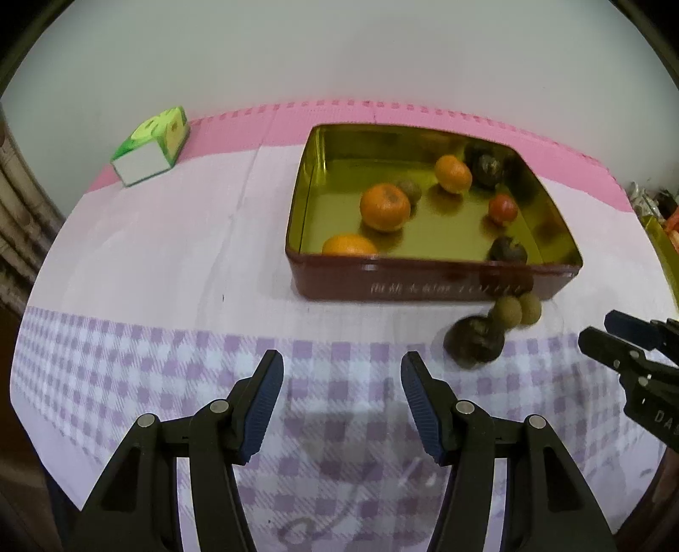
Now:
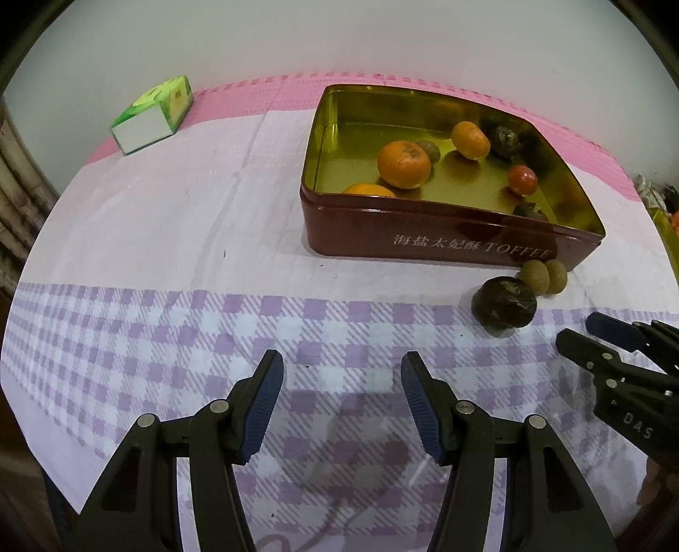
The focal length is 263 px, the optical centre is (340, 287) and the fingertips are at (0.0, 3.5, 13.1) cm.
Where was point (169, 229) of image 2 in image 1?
[171, 269]
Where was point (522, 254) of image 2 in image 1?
[495, 291]
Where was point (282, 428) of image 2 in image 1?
[276, 449]
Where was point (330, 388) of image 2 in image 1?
[316, 416]
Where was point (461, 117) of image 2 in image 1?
[445, 148]
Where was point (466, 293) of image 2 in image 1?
[440, 331]
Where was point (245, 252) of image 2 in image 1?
[241, 296]
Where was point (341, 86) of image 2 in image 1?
[327, 126]
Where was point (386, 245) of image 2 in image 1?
[365, 292]
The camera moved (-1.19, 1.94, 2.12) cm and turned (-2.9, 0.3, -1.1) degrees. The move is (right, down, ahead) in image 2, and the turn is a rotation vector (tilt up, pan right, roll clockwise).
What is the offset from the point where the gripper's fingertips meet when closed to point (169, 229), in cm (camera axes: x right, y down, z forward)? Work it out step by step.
Match in image 1: (171, 269)
Lens distortion: too large to triangulate
Depth by eye ≈ 18.2 cm
Right of the camera ≈ -14.3 cm
Down from the camera ≈ -4.9 cm
Offset = (right, down, depth) - fingertips = (-14.3, -4.9, 18.2) - (0.0, 3.5, 13.1) = (-14.3, -8.4, 5.1) cm
Would the fingertips close on that exact spot? no
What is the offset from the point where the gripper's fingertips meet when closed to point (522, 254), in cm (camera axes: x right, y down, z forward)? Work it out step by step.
Match in image 1: (495, 291)
Lens distortion: too large to triangulate
Depth by eye ≈ 14.9 cm
Right of the camera ≈ 12.6 cm
Down from the camera ≈ -2.3 cm
Offset = (right, down, depth) - fingertips = (12.6, -2.3, 14.9) - (0.0, 3.5, 13.1) = (12.6, -5.8, 1.8) cm
Would the fingertips close on that exact spot? no
